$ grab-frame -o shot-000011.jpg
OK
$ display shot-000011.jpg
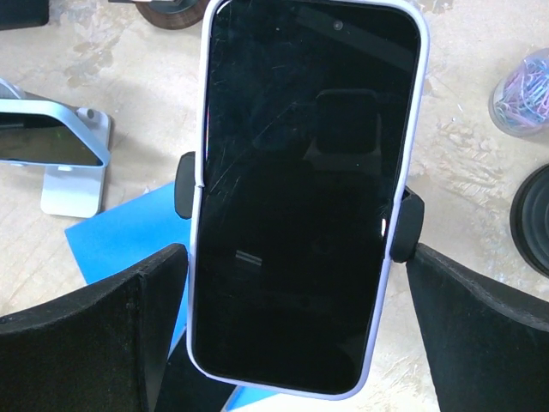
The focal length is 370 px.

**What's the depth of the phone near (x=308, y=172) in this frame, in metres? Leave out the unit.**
0.131

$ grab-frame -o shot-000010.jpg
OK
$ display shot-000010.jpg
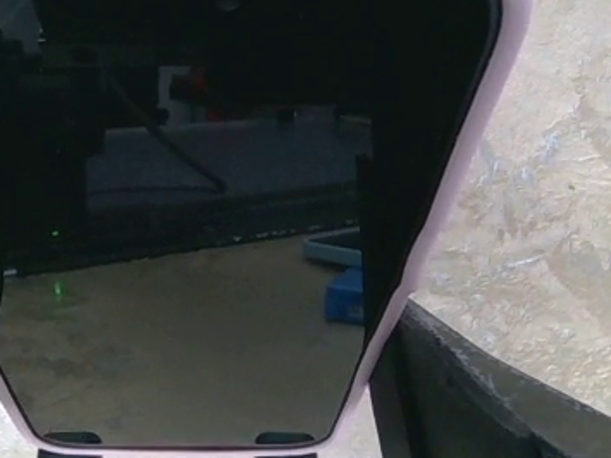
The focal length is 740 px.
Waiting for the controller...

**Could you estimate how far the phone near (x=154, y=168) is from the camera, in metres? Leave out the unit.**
0.090

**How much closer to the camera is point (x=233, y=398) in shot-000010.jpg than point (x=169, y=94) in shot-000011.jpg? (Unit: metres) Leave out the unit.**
0.239

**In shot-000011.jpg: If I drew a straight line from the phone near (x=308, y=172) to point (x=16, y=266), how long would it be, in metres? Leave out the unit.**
0.409

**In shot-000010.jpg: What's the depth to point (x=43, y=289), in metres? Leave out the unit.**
0.109

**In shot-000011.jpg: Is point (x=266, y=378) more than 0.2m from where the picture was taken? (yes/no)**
No.

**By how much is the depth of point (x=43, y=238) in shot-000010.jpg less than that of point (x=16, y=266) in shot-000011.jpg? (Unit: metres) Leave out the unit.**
0.314

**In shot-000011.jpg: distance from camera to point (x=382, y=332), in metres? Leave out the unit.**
0.337

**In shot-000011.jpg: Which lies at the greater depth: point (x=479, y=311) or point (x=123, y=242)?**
point (x=123, y=242)

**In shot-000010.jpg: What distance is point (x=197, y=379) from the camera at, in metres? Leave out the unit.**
0.143

